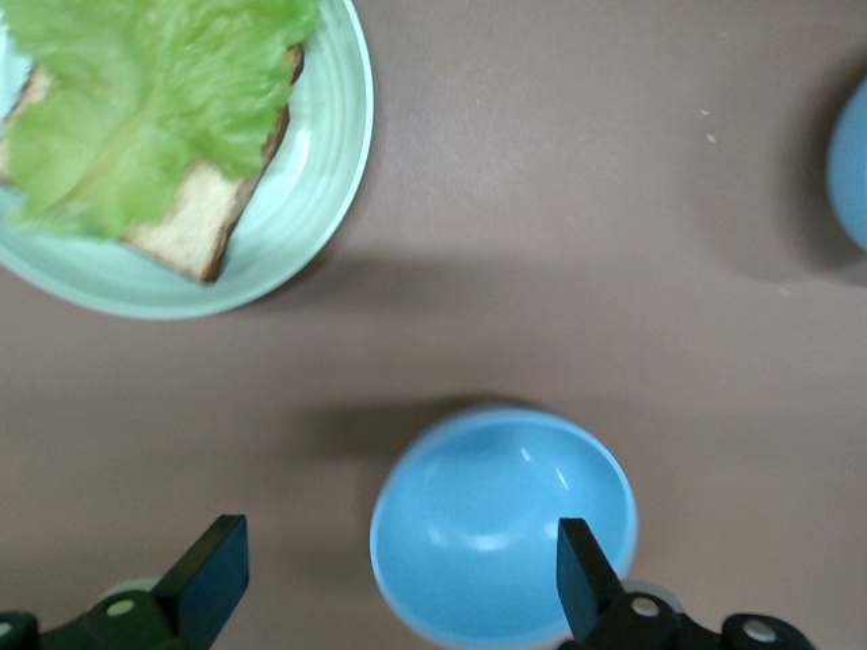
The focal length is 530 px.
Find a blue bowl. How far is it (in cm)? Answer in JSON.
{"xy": [474, 501], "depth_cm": 30.2}
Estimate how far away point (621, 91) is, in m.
0.27
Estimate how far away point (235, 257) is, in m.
0.26
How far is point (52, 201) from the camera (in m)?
0.23
